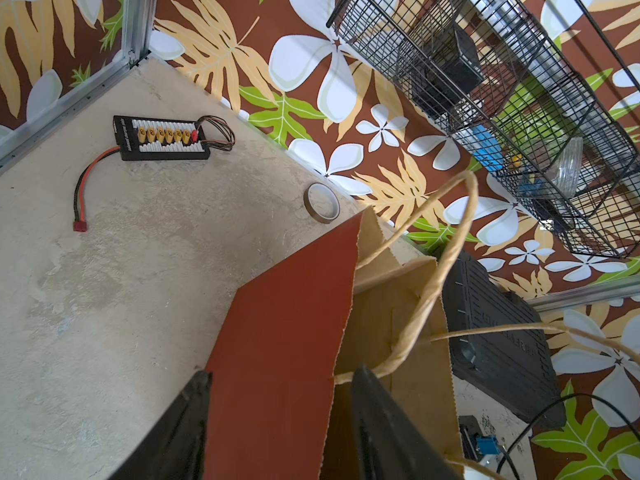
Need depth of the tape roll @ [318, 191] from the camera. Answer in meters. That's 0.616 meters.
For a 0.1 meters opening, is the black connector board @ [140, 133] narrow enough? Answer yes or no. Yes
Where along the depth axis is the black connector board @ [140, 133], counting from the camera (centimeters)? 43.3 centimeters from the camera.
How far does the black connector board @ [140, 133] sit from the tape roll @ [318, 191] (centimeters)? Best guess: 35.7 centimeters.
